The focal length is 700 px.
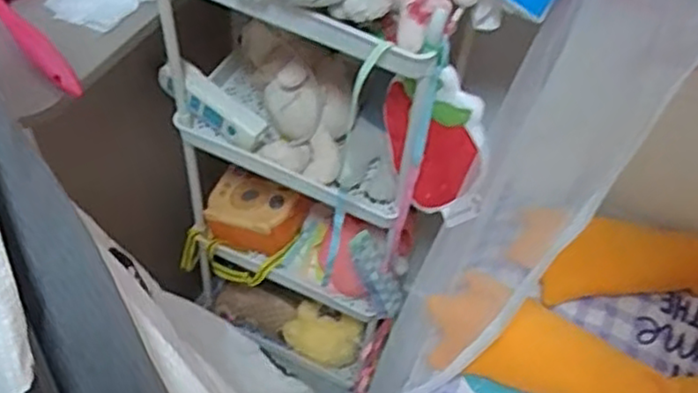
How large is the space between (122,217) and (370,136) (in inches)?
18.23

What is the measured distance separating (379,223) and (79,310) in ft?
1.874

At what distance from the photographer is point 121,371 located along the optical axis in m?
0.449

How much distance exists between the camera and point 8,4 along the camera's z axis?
86.7 centimetres

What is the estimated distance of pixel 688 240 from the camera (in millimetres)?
848

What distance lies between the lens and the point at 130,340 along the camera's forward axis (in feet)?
1.478

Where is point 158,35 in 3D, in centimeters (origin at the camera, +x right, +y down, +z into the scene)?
(-25.8, -21.8, 95.1)

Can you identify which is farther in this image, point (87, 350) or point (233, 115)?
point (233, 115)

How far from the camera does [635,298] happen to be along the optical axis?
2.866 ft

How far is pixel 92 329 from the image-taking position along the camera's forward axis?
0.444 metres

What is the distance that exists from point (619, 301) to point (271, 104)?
533 mm

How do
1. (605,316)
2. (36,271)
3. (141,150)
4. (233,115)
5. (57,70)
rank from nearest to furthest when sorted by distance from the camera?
(36,271), (57,70), (605,316), (233,115), (141,150)

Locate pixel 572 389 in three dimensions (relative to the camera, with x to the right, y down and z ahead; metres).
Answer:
(0.247, 0.212, 0.775)

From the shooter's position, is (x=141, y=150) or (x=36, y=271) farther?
(x=141, y=150)

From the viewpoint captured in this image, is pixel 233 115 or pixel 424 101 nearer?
pixel 424 101

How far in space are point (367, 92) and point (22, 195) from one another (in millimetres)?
644

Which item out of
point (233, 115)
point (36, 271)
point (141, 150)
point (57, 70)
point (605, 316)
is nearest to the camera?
point (36, 271)

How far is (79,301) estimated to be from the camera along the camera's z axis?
1.452 feet

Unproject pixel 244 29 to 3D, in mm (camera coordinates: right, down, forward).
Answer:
(-157, -251, 1055)

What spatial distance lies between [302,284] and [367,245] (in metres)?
0.260

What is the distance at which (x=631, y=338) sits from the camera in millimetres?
860

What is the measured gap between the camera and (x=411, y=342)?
2.828 feet

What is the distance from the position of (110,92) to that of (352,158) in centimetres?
36.3
